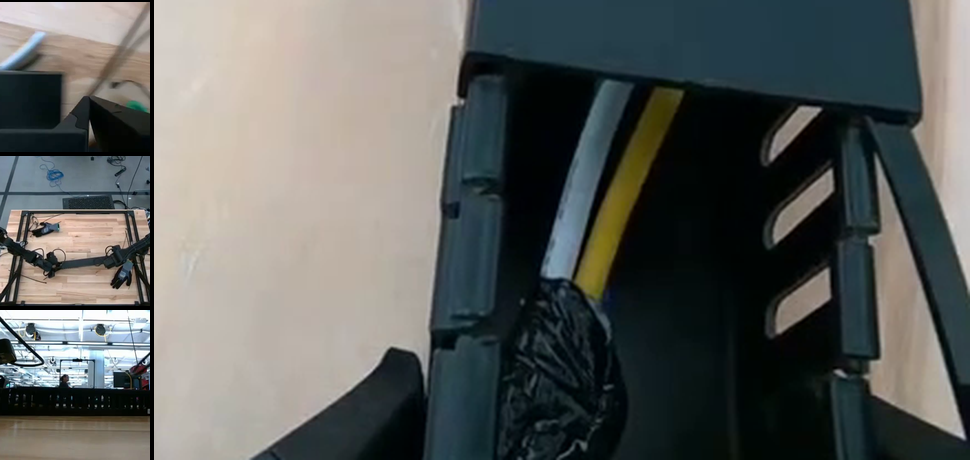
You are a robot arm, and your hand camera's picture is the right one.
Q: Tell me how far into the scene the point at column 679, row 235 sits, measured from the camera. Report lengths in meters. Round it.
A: ~0.13 meters
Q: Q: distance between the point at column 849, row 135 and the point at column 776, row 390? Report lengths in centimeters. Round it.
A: ~4 centimeters
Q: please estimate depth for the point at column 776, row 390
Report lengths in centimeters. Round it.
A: ~10 centimeters
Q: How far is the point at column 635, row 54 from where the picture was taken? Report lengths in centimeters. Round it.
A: ~9 centimeters
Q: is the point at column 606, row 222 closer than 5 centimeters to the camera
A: No
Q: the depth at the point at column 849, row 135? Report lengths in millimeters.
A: ~93 millimeters
